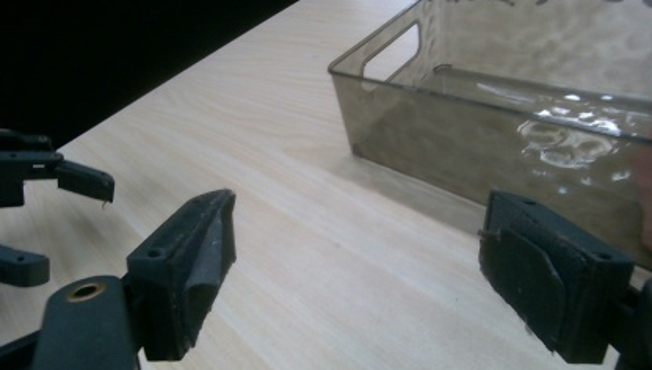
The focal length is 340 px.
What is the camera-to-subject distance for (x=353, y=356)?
17.4 cm

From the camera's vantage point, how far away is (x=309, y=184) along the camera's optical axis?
0.889 feet

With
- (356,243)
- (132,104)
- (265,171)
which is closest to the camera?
(356,243)

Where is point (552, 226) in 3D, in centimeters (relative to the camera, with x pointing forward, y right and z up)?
(7.3, 4.9, -0.9)

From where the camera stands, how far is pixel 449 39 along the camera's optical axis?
1.052 ft

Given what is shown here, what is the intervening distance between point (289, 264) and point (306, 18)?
0.445 m

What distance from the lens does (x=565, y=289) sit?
68 millimetres

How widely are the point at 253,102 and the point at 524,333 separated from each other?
328 millimetres

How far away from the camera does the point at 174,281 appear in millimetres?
65

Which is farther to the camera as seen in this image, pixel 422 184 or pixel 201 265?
pixel 422 184

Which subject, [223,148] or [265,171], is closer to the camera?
[265,171]

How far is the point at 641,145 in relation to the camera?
5.17 inches

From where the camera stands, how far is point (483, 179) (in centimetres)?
20.1

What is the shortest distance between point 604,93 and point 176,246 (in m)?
0.325

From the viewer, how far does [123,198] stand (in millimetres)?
317

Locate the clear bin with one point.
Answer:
(497, 124)

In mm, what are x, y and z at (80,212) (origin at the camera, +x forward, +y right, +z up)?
(317, -230, -26)

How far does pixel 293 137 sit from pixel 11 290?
257mm
